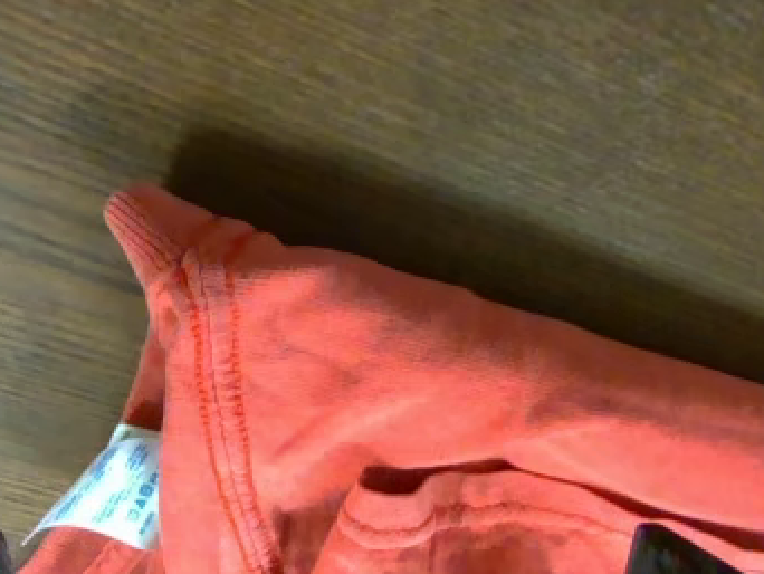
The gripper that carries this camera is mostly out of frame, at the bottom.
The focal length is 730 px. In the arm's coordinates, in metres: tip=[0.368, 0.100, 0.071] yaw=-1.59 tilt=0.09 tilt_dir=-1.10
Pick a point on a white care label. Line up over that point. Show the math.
White care label: pixel (108, 505)
Spot straight below the gripper: (302, 371)
Gap right in the image ≈ -0.042 m
Gap up in the image ≈ -0.035 m
Image right, in the arm's axes = (cos(yaw), sin(yaw)) = (cos(-1.59), sin(-1.59)) = (-0.019, -1.000)
Image up, in the arm's axes = (-sin(yaw), cos(yaw)) = (1.000, -0.019)
Move = gap right × image right + gap up × image up = -0.042 × (-0.019, -1.000) + (-0.035) × (1.000, -0.019) = (-0.034, 0.043) m
Target = tip + move = (0.368, 0.100) + (-0.034, 0.043) = (0.334, 0.143) m
Distance to move = √((-0.034)² + 0.043²) = 0.055 m
Lined up to begin with (within 0.02 m)? 0.055 ≥ 0.02, so no
